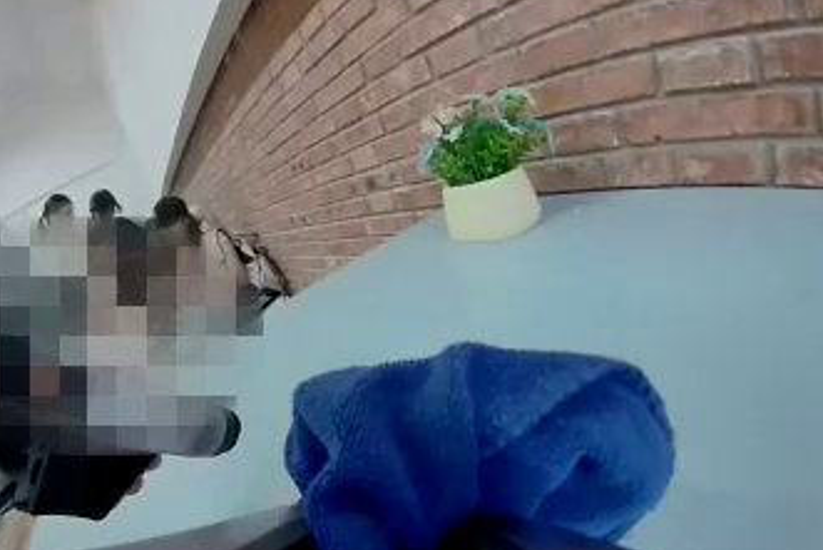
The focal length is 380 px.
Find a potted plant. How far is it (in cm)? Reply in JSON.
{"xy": [483, 140], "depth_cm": 42.4}
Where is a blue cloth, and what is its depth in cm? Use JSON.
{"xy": [401, 449], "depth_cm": 9.2}
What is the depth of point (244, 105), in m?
1.220
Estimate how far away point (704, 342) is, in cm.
19.7
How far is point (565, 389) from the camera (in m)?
0.093
